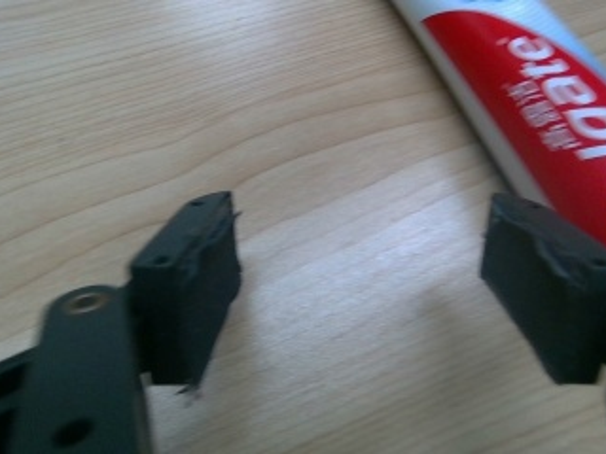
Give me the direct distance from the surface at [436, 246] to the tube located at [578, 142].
Looks like 1.9 inches.
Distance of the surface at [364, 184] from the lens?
About 5.3 inches.
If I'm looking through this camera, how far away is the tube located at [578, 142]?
Around 4.0 inches.
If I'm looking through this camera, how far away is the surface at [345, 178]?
Its depth is about 5.4 inches.
